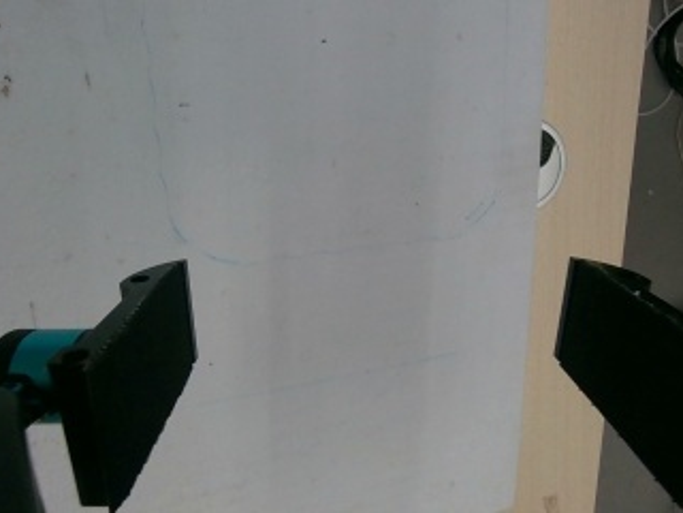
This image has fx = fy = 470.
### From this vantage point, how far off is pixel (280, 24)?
Estimated at 20.6 centimeters.

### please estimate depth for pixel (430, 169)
About 24.3 centimeters.

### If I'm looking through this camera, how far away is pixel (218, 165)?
21.2 centimeters, roughly.

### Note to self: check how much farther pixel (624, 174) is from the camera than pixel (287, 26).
Around 10.6 centimeters, I think.

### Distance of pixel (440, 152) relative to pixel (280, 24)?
Estimated: 10.0 centimeters.

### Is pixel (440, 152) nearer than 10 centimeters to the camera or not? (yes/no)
No

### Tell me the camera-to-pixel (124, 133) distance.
Looks like 19.7 centimeters.

